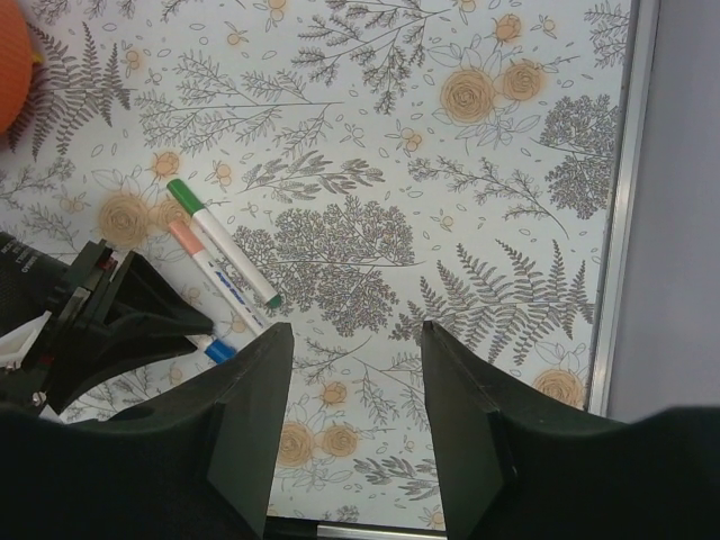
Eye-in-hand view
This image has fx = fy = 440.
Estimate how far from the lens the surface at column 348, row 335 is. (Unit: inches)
about 13.6 inches
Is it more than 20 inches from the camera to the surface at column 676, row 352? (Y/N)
N
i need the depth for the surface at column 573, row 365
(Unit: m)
about 0.343 metres
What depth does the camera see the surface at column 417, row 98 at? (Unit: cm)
about 32.7 centimetres
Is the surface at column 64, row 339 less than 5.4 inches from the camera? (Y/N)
N
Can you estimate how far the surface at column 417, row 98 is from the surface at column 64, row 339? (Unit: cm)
about 27.4 centimetres
